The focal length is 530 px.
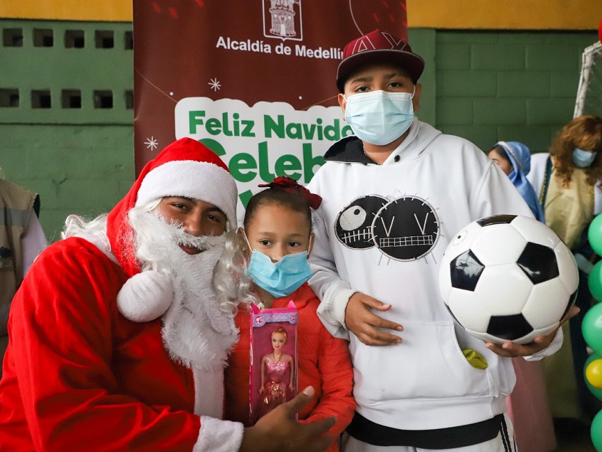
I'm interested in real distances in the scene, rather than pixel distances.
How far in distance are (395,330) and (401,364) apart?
9 cm

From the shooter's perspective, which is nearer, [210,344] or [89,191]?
[210,344]

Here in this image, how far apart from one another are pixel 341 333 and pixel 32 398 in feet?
2.73

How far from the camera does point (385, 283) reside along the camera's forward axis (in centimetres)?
153

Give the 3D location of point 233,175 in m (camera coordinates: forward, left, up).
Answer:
(2.49, 0.32, 0.24)

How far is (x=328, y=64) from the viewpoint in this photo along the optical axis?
2607mm

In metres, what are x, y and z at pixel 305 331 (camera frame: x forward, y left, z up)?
(1.56, -0.01, -0.31)

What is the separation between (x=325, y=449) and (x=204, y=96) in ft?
5.47

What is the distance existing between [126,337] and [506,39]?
155 inches

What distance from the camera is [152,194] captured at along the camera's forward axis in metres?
1.46

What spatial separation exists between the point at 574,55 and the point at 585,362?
94.4 inches

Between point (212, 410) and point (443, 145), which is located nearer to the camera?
point (212, 410)

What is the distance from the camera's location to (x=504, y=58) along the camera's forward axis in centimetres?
418

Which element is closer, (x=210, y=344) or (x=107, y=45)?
(x=210, y=344)

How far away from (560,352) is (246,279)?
270 centimetres

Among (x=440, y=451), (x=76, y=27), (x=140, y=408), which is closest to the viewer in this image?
(x=140, y=408)

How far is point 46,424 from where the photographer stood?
1127 millimetres

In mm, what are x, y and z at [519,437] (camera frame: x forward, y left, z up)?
(2818, -1164, -1129)

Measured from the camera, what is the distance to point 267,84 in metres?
2.54

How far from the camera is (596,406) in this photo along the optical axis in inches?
140

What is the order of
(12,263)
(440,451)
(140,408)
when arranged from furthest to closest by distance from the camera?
(12,263), (440,451), (140,408)

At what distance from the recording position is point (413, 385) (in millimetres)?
1459

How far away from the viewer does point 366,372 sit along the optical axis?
152 cm
